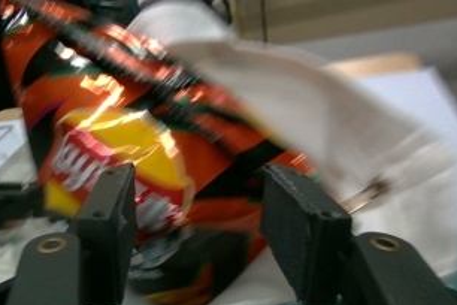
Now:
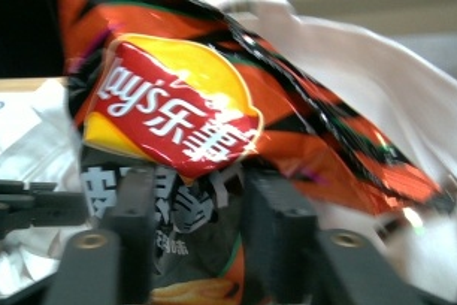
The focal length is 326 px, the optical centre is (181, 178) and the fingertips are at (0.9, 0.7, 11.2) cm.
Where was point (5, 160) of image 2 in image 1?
[9, 167]
